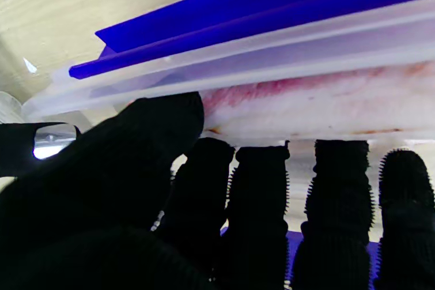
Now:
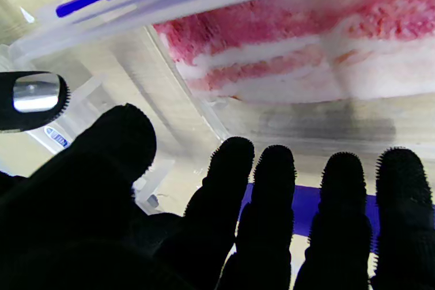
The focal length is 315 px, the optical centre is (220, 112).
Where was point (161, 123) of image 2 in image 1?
hidden
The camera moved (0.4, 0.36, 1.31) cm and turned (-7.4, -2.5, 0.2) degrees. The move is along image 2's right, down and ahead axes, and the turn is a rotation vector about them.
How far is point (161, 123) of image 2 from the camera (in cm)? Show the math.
Match in image 1: hidden, so can't triangulate
Estimated depth ≈ 22.6 cm
